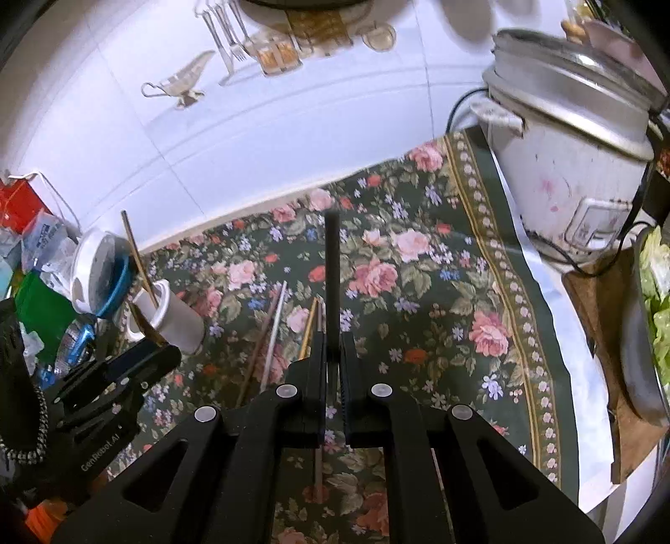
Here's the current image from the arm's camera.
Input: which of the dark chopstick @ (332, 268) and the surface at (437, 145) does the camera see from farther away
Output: the surface at (437, 145)
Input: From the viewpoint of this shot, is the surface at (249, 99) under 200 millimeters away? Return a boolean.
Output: false
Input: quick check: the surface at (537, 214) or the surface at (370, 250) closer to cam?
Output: the surface at (537, 214)
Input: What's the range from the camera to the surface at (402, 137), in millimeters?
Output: around 358 millimeters
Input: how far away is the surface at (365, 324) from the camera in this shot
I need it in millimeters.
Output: around 287 millimeters
